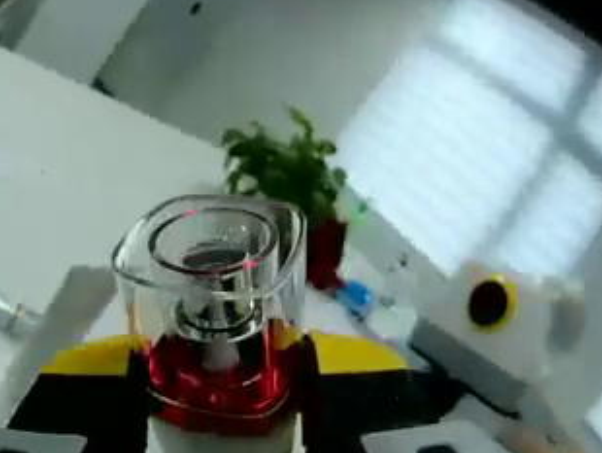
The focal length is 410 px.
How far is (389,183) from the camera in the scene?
2.561m

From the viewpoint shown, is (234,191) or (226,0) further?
(226,0)

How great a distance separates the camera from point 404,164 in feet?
8.295

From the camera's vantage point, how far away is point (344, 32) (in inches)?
107.14

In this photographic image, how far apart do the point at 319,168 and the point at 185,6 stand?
2.973 m

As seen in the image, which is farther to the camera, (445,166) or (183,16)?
(183,16)

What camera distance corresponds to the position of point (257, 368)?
0.296 ft

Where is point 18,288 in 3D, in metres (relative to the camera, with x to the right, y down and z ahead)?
(-0.316, 0.087, 0.393)

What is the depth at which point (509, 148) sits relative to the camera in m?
2.294

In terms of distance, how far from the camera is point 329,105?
273.6 centimetres

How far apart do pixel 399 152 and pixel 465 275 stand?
96.70 inches

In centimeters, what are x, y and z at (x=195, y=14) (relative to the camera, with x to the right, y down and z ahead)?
(-89.7, -185.7, 321.5)

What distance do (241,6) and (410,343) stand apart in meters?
3.419

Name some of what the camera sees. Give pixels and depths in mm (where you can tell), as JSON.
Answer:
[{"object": "clear cap", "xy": [208, 265]}, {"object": "upright white tube", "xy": [65, 308], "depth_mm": 252}]

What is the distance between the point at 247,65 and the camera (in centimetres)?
297.9

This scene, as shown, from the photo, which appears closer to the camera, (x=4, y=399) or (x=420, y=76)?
(x=4, y=399)

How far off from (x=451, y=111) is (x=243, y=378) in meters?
2.644

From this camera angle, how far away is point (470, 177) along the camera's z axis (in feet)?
7.802
